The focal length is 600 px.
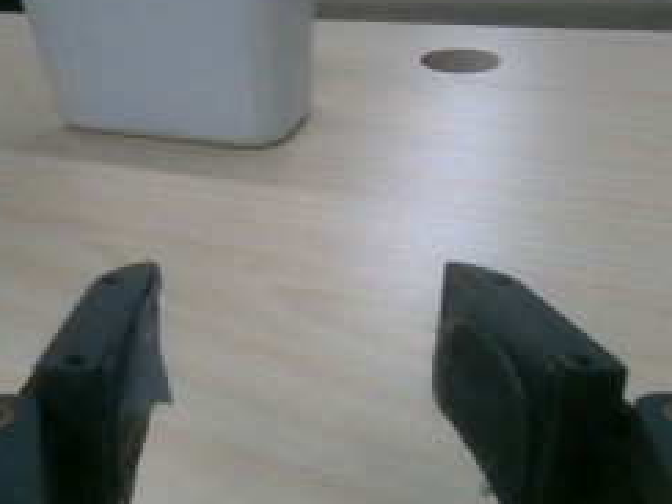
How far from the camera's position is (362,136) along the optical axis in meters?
0.30

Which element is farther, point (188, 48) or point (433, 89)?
point (433, 89)

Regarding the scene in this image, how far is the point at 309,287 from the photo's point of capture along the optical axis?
0.671 ft

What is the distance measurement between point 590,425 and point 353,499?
0.266ft

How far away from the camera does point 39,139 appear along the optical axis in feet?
1.03

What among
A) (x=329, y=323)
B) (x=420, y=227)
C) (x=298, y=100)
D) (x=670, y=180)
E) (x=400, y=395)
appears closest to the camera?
(x=400, y=395)

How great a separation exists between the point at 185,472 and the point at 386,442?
0.05 meters

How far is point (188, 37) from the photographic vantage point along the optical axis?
265mm

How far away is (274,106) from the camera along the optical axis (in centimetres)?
28.3

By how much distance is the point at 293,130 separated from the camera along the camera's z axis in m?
0.31

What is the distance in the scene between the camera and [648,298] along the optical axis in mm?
199

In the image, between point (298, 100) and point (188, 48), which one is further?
point (298, 100)

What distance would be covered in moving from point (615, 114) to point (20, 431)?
0.32 meters

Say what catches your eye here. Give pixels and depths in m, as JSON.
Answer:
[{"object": "holder", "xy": [163, 34], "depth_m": 0.267}]

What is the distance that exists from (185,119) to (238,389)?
0.17 metres

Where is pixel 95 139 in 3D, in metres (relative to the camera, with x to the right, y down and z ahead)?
(-0.130, -0.061, 0.309)

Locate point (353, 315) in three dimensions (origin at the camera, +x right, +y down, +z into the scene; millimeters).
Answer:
(5, 20, 193)

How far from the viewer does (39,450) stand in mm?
58
